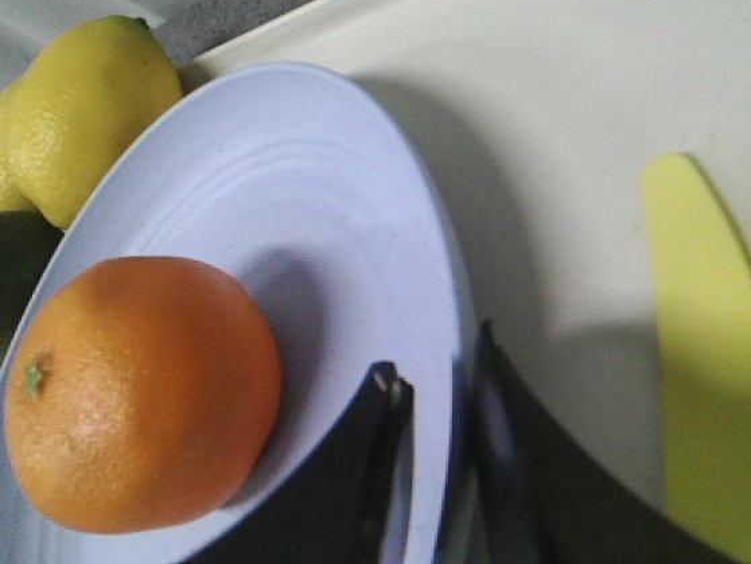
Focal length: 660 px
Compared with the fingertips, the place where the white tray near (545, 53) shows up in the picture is higher.
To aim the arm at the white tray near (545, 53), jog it 2.8 cm right and 5.2 cm up.
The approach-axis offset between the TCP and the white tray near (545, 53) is 8.5 cm.
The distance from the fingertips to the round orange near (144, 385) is 7.4 cm.
